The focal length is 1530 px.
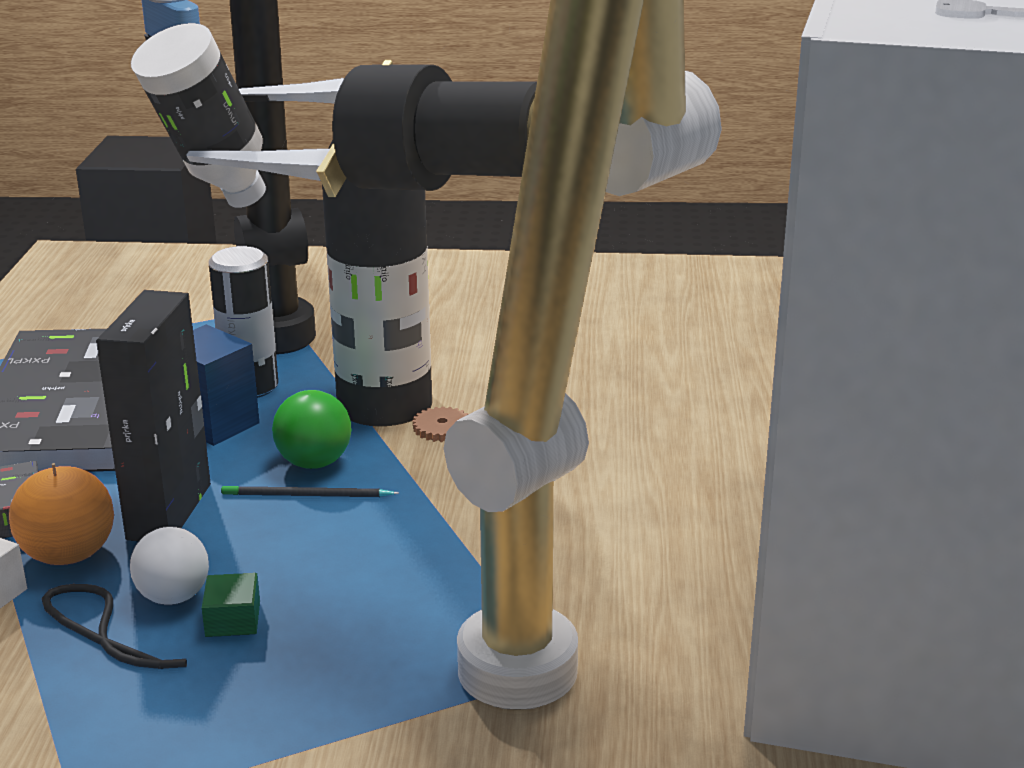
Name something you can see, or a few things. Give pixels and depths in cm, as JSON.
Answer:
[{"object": "can", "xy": [246, 307], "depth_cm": 137.0}]

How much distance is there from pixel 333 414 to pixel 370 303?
0.11 metres

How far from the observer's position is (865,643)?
0.94m

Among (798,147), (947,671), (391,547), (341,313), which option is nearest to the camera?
(798,147)

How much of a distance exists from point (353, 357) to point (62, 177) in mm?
2766

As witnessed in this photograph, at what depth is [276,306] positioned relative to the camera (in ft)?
4.88

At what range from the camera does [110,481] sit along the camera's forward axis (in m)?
1.29

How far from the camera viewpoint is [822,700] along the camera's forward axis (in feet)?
3.17

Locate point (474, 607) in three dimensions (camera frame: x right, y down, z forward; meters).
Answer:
(-0.028, 0.165, 1.127)

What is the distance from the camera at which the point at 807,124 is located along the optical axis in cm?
80.1

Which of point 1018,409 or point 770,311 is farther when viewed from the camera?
point 770,311

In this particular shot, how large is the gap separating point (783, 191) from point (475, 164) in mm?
2953

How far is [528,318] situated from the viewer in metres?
0.89

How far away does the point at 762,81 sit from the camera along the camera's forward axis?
145.23 inches

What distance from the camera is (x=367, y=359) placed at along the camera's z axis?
1.34 m

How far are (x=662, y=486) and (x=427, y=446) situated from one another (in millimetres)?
211

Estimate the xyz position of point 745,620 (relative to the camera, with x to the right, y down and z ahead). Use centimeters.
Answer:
(17.0, 17.2, 111.1)

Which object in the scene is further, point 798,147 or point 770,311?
point 770,311
